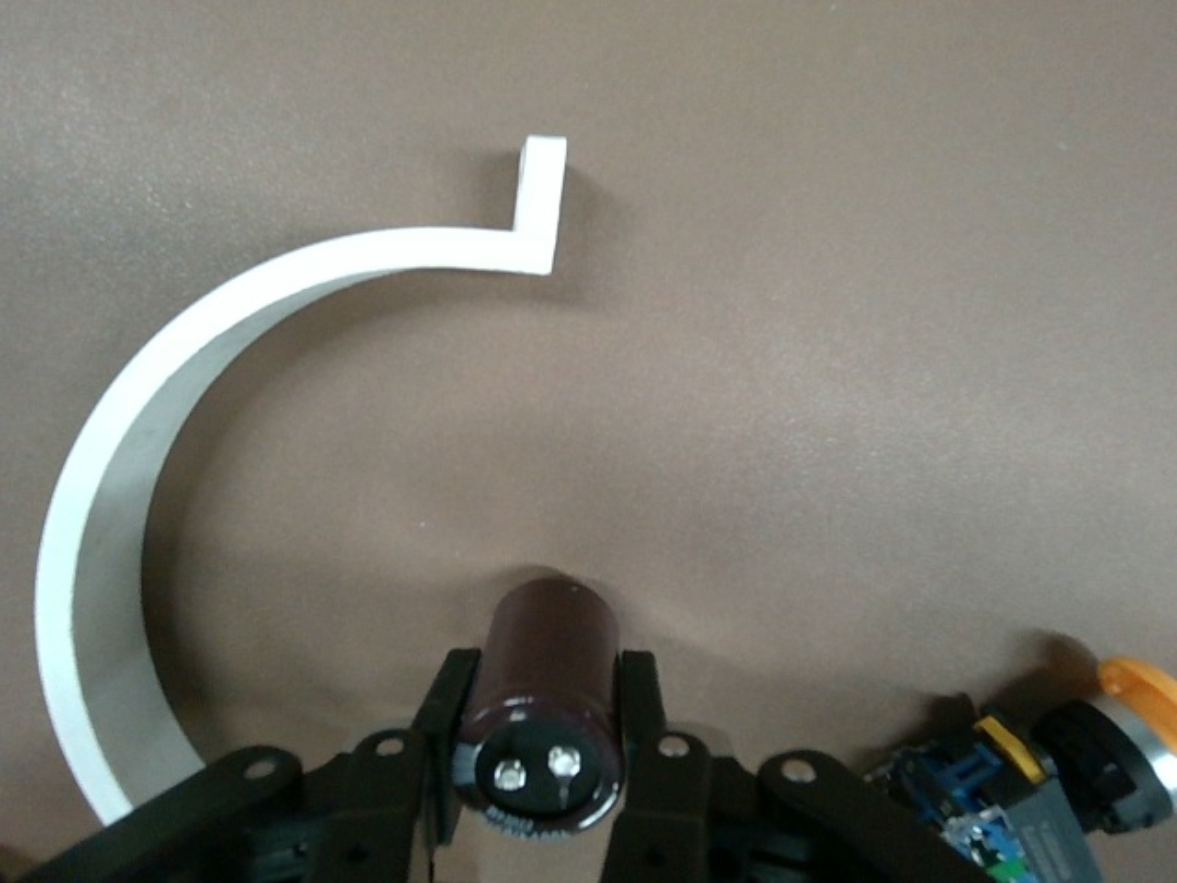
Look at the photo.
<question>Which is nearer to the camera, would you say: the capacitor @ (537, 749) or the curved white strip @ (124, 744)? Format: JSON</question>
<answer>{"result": "capacitor"}</answer>
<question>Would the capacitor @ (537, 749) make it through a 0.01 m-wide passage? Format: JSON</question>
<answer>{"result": false}</answer>
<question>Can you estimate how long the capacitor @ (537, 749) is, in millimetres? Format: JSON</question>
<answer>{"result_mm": 53}</answer>
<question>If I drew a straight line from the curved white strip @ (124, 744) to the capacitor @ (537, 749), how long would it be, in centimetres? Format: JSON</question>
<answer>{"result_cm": 8.8}</answer>
